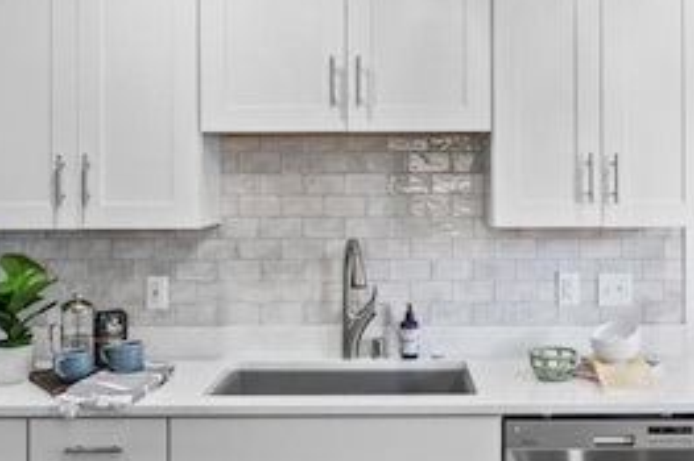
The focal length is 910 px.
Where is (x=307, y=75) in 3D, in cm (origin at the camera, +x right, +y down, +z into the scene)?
(-12, -50, 288)

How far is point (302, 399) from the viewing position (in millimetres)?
2570

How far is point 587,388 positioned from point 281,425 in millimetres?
906

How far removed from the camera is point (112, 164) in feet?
9.60

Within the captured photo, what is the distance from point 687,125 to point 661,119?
86 millimetres

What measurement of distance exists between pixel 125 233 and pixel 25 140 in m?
0.49

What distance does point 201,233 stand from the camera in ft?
10.6

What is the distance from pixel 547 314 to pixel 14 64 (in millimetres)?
1959

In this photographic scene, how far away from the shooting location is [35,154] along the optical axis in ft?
9.64

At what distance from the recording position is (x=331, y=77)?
2.87 metres

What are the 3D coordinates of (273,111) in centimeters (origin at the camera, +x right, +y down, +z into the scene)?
(-23, -38, 289)

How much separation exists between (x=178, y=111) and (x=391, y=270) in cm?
91

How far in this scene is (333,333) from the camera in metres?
3.23

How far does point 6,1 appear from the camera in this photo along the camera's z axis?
2922mm

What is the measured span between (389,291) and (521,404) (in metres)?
0.81

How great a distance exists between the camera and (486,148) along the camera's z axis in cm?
315

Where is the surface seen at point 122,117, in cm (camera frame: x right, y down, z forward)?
(-70, -36, 291)

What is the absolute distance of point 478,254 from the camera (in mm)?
3184
